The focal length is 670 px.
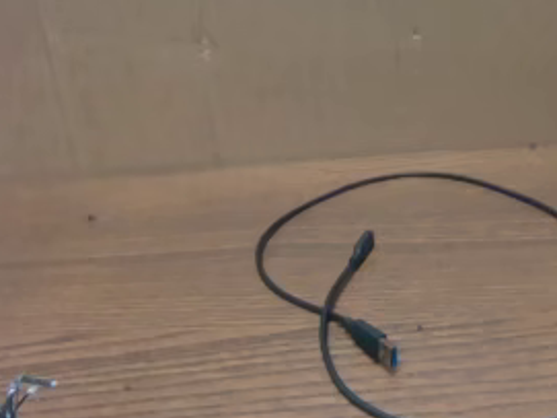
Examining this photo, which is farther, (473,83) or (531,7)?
(473,83)

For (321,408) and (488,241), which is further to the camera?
(488,241)

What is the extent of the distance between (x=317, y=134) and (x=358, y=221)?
0.457ft

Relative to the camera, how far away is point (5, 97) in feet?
2.202

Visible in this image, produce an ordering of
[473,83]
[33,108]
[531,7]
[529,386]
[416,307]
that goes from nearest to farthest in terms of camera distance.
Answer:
[529,386]
[416,307]
[531,7]
[473,83]
[33,108]

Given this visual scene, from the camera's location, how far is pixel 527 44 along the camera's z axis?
1.846 feet

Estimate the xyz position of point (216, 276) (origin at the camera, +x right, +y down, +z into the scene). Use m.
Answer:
(-0.042, 0.048, 0.484)

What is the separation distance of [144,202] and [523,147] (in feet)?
1.146

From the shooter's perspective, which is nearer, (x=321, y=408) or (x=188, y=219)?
(x=321, y=408)

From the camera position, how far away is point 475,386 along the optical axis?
350 mm

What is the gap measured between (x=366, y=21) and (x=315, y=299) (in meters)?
0.268

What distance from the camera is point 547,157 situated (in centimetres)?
57.4

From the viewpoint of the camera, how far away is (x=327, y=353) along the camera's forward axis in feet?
1.280

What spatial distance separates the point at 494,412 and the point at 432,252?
15.7 centimetres

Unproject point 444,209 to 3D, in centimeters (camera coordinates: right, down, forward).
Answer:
(13.4, 0.0, 52.3)

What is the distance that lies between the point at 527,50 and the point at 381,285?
27.1 centimetres

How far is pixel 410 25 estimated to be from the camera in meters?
0.574

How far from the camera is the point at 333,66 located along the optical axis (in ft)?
1.975

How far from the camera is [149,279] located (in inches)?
19.51

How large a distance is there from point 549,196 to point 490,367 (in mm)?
208

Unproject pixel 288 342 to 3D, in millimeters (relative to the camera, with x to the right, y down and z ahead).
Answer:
(8, 80, 408)

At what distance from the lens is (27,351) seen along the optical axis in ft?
1.452

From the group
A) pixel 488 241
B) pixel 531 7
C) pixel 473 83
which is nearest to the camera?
pixel 488 241
